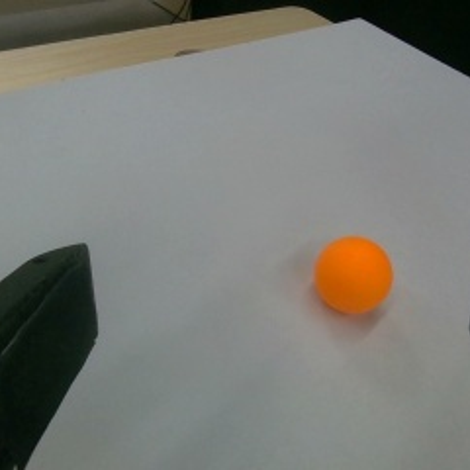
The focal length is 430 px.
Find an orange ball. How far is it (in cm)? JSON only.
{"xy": [355, 271], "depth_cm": 20.7}
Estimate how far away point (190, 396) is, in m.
0.187
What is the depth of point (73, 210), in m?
0.247
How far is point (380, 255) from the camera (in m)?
0.213
